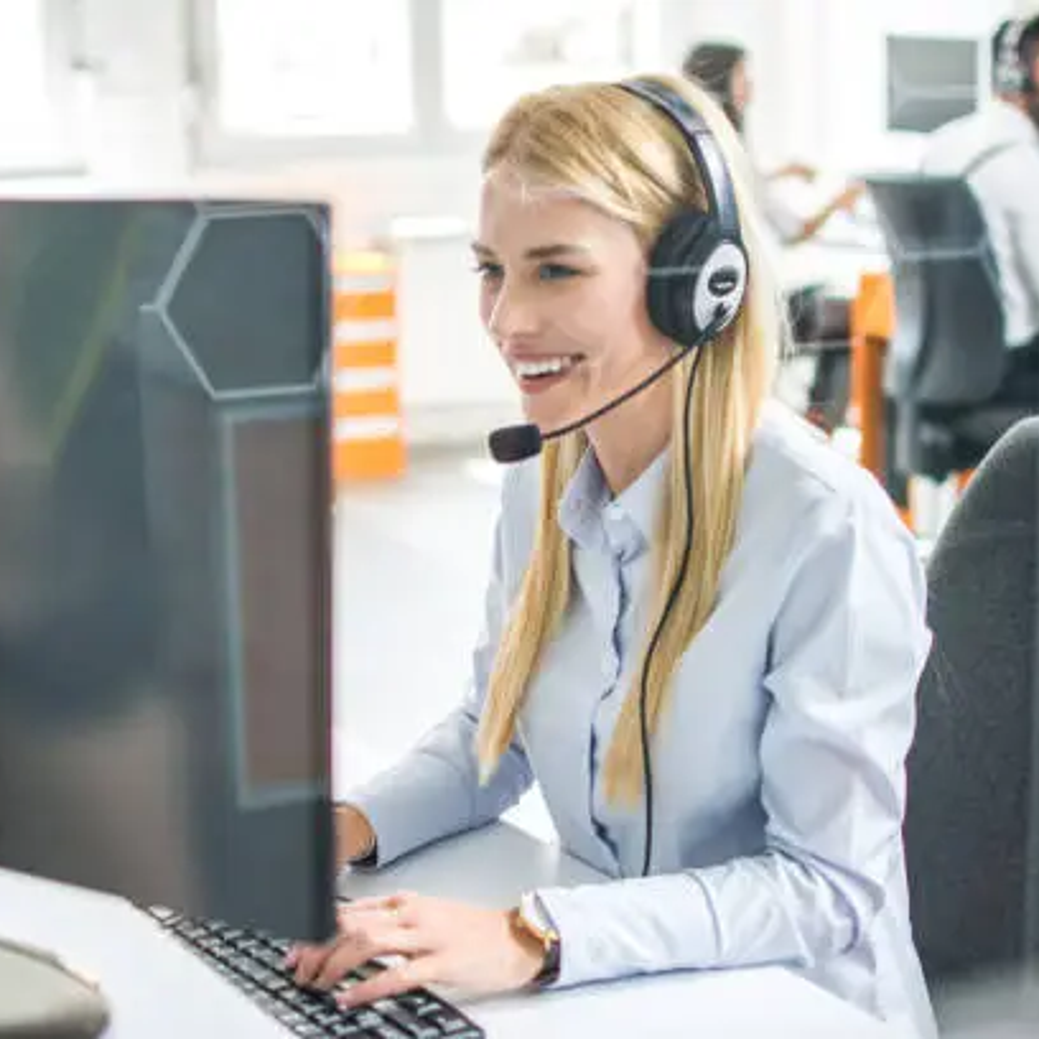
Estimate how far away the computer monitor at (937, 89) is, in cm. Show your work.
Edges: (927, 36), (927, 132)
True size: about 16.7 cm
Size in pixels = 132 - 36 = 96 px
Focal length: about 2060 px
Depth = focal length * true size / size in pixels = 2060 * 16.7 / 96 = 358.4 cm
